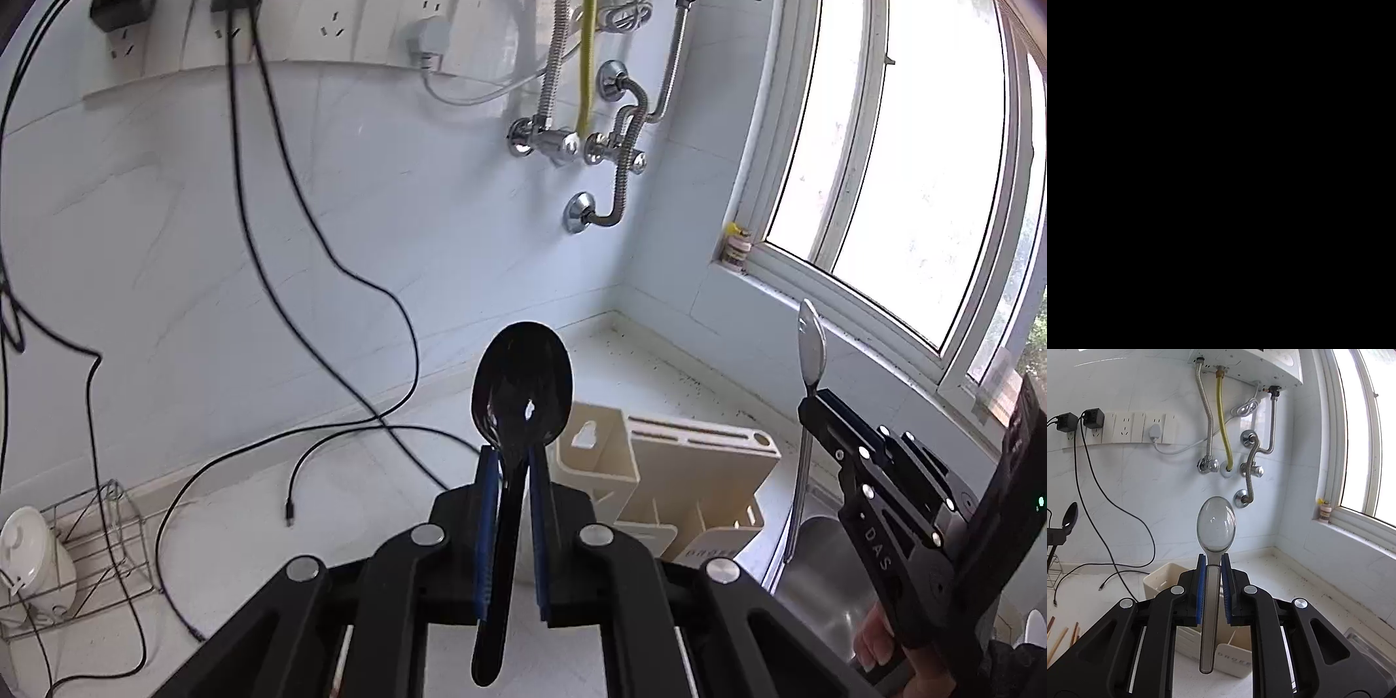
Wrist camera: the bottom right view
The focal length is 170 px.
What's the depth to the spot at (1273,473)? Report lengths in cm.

57.5 cm.

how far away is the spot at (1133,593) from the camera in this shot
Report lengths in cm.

38.3 cm.

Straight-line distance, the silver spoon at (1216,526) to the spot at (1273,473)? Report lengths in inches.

20.4 in.

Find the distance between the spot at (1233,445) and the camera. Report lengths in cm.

47.4 cm.

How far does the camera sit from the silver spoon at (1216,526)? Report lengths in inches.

5.3 in.

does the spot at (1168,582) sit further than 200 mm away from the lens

Yes.

